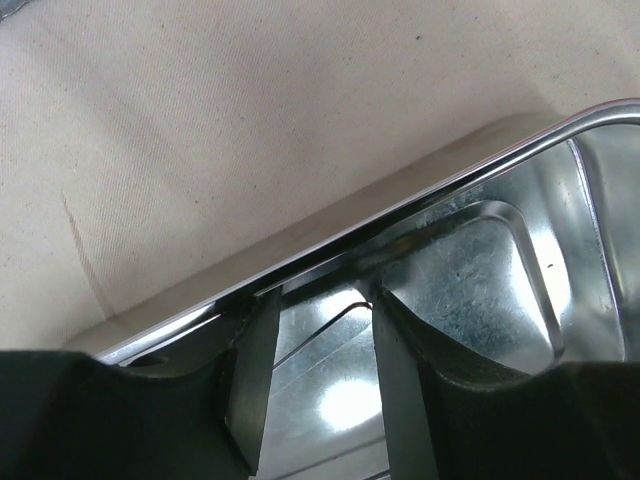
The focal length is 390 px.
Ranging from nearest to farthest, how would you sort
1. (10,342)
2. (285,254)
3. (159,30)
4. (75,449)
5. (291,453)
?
(75,449) < (159,30) < (285,254) < (10,342) < (291,453)

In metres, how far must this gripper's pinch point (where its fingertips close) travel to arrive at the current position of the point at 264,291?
0.030

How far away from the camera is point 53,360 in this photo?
0.112ft

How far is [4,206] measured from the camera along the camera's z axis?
0.133 meters

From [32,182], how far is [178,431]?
4.57 inches

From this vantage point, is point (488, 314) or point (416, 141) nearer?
point (416, 141)

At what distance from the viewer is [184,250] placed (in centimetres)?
14.2

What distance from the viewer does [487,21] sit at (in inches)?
4.46

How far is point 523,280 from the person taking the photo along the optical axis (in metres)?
0.155

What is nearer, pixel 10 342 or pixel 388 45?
pixel 388 45

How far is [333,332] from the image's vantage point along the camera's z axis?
16.2 centimetres

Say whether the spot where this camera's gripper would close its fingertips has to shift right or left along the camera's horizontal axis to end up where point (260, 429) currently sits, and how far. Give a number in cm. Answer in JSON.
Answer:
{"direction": "left", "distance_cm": 1.8}

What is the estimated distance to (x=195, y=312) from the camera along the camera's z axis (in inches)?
4.77

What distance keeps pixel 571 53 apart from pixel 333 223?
0.297 feet

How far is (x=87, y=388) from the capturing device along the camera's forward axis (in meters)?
0.037

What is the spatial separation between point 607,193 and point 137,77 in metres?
0.167

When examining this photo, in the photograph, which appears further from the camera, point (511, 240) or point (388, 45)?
point (511, 240)

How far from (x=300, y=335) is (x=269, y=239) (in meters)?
0.045

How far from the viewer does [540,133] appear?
0.119 meters

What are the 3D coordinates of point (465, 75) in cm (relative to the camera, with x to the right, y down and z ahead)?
(4.3, -5.2, 11.9)

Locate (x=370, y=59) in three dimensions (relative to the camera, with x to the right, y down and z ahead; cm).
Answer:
(1.3, -5.5, 11.7)

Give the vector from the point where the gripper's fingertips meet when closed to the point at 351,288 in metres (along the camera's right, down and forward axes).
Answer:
(0.011, -0.001, 0.002)

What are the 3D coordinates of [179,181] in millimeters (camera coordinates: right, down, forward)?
(-49, -21, 131)

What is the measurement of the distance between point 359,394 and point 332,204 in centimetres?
9.2

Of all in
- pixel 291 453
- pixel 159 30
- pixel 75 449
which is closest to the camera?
pixel 75 449

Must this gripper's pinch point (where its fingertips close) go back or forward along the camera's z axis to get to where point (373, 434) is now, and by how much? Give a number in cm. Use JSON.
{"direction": "forward", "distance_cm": 3.6}

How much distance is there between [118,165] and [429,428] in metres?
0.121
